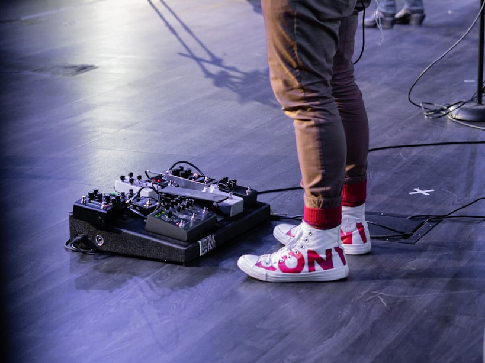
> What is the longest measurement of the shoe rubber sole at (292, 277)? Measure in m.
0.28m.
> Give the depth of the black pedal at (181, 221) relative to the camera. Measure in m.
2.98m.
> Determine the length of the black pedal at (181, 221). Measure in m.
0.20m.
